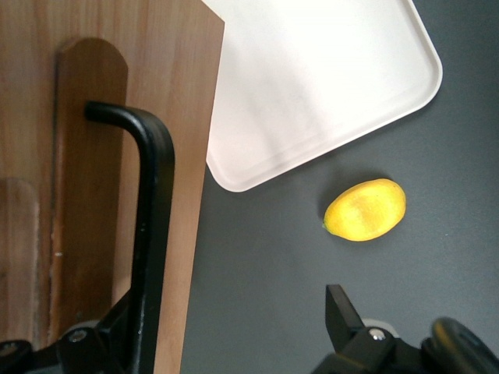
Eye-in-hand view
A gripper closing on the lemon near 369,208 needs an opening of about 2 in.
